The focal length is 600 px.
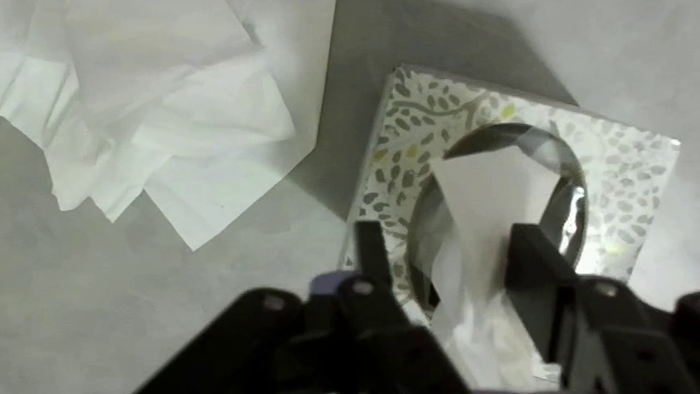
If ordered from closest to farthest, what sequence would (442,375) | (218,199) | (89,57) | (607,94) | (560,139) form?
(442,375) → (560,139) → (89,57) → (607,94) → (218,199)

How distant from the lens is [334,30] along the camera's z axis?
357 millimetres

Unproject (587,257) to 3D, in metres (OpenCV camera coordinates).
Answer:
(0.095, 0.024, 0.241)

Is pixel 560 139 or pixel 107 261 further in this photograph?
pixel 107 261

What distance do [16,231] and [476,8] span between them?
343mm

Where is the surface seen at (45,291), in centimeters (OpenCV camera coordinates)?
(-21.8, 6.8, 42.6)

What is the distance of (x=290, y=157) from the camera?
0.377m

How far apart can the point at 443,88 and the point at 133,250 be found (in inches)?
10.62

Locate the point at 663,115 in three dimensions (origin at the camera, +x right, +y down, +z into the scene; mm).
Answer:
(181, -47, 346)

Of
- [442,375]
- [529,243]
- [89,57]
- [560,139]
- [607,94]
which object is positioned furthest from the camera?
[607,94]

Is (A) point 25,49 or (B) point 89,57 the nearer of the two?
(B) point 89,57

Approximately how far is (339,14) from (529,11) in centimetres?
10.9

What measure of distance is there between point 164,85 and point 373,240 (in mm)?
187

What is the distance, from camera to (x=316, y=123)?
0.369m

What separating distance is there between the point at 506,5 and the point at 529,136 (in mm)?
143

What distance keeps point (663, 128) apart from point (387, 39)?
0.553 feet

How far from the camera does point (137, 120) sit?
1.014ft

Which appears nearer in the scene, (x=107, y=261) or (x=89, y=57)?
(x=89, y=57)

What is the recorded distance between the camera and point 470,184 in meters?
0.182

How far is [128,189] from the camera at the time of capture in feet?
1.248

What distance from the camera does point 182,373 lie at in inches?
3.84

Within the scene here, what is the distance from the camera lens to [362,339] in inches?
4.05

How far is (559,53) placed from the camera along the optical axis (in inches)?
13.55
